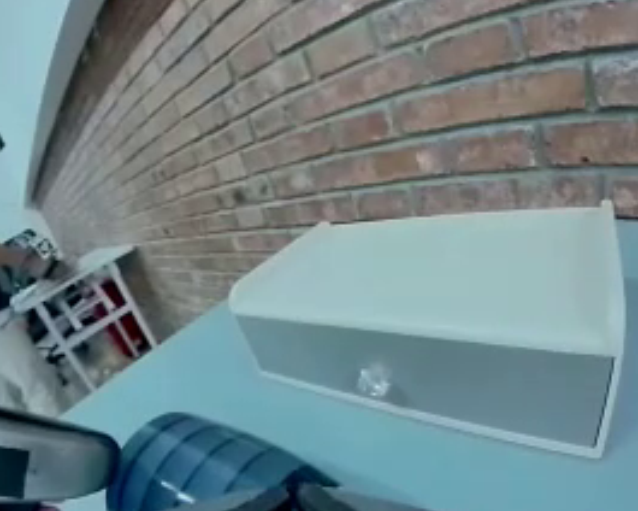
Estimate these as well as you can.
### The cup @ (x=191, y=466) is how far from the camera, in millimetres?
That's 121 millimetres.

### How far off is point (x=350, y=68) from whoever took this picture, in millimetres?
The depth is 495 millimetres.

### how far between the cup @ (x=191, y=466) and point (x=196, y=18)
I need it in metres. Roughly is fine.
~0.77 metres

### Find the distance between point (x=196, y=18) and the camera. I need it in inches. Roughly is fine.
Its depth is about 25 inches.

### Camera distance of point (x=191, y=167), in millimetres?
I'd say 885 millimetres.

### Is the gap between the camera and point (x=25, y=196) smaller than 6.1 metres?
yes

